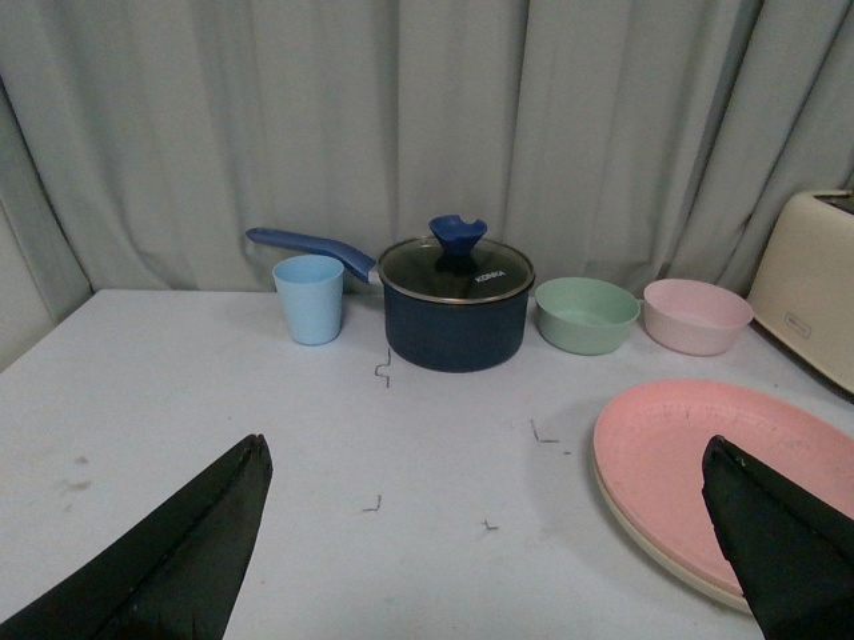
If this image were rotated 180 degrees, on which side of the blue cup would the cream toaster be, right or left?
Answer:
left
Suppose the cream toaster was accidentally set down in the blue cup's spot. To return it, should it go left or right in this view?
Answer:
right
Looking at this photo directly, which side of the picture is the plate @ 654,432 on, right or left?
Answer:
right
